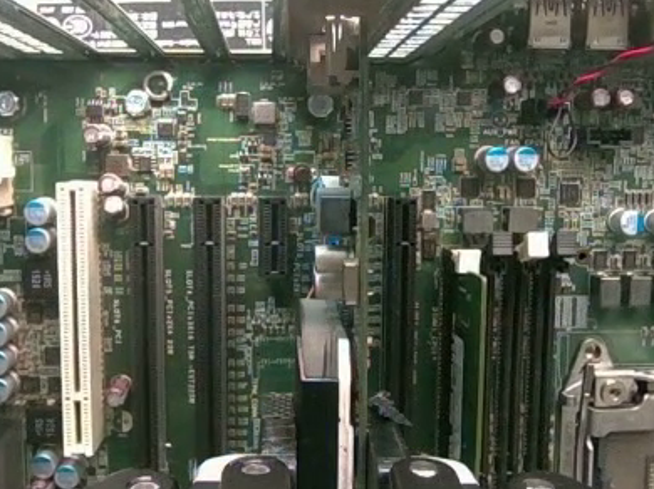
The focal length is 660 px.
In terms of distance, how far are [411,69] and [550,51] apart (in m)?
0.044

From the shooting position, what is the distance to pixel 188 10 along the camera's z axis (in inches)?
5.63

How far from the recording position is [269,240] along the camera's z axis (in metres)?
0.213

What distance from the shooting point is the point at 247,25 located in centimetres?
20.7

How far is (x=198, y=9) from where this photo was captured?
14.2 centimetres

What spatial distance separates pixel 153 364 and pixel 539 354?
0.419ft

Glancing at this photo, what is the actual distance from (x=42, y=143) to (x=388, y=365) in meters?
0.133

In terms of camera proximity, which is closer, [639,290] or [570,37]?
[570,37]

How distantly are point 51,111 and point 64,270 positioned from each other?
2.01 inches

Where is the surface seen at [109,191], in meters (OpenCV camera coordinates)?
(-0.067, -0.016, 0.201)

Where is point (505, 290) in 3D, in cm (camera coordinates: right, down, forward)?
(5.9, 1.5, 22.1)

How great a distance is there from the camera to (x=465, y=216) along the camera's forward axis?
0.217 meters

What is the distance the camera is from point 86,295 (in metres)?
0.202

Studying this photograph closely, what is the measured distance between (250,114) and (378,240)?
5.8cm

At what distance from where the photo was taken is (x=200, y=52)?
0.199 meters

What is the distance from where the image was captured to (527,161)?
21.2 centimetres

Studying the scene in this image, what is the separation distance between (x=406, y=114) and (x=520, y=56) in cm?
4.0

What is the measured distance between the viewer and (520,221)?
8.64 inches

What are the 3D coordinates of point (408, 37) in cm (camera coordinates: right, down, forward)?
(2.0, -5.2, 16.5)
